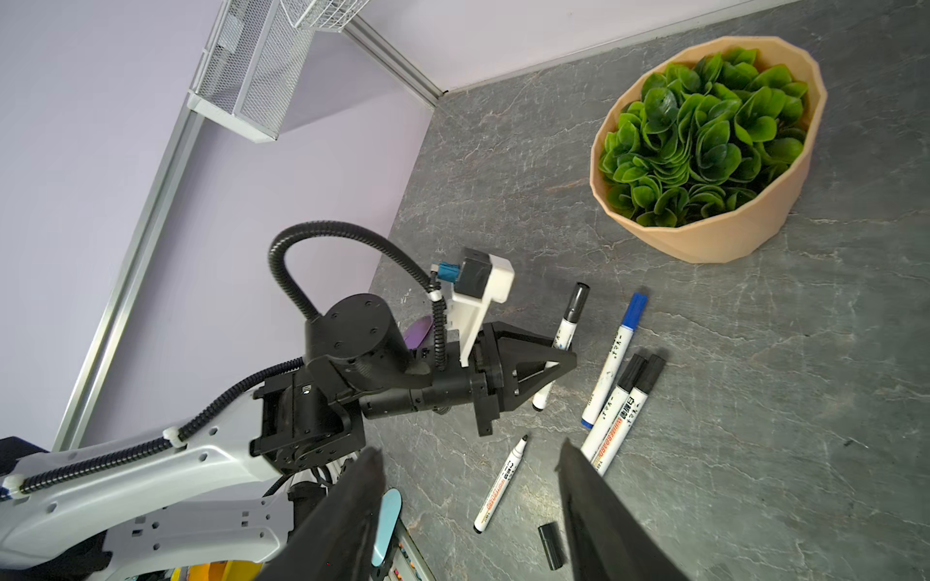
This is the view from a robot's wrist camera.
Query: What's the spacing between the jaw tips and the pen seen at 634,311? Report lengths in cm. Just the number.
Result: 28.6
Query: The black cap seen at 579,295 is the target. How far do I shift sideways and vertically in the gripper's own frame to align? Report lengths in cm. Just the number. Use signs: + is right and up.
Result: 10.5, -6.2
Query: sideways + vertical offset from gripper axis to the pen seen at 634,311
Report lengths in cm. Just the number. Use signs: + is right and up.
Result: 16.8, -8.6
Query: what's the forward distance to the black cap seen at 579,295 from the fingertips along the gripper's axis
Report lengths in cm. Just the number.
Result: 20.3
